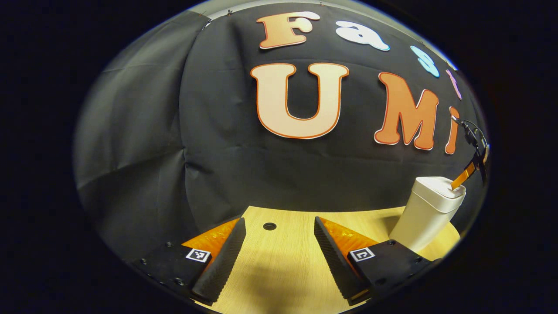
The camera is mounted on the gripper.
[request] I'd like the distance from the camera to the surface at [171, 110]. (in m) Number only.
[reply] 0.354
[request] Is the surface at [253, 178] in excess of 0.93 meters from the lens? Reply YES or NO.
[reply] NO
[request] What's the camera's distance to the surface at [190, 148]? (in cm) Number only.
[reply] 43.7
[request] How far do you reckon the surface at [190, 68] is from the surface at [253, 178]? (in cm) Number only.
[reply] 60.8
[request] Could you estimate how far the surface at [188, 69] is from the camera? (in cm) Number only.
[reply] 33.8
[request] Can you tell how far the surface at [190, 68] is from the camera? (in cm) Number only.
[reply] 34.2
